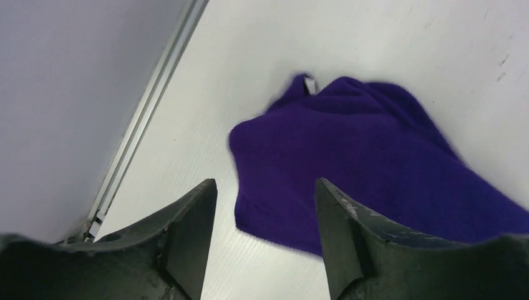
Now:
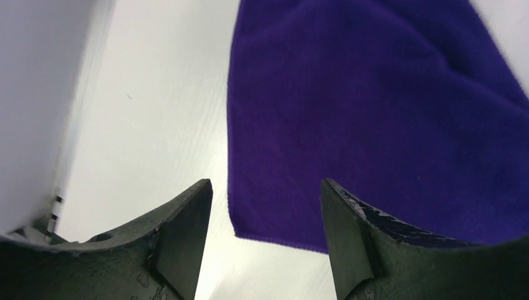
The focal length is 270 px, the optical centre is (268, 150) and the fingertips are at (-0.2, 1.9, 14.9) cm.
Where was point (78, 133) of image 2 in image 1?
[124, 166]
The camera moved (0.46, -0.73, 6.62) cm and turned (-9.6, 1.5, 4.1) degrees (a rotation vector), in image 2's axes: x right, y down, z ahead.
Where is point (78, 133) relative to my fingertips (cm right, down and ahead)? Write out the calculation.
In image 1: (124, 166)
Lens distortion: small
With the camera's turn undone = (124, 166) rotated by (9.6, -1.5, -4.1) degrees = (115, 131)
Parallax in x = 115 - 78 = 37 px
Pixels from centre = 115 - 268 = -153 px
Depth = (focal length * move right - pixels from centre * move ahead) / parallax = (270 * 0.46 - (-153) * 6.62) / 37 = (124.2 - (-1012.86)) / 37 = 1137.06 / 37 = 30.7 cm
Right of the camera: about -21.9 cm
Down from the camera: about -2.0 cm
From the fingertips = (right, down, depth) - fingertips = (-21.9, -2.0, 30.7) - (-0.2, 1.9, 14.9) = (-21.7, -3.9, 15.8) cm
Between the fingers? no
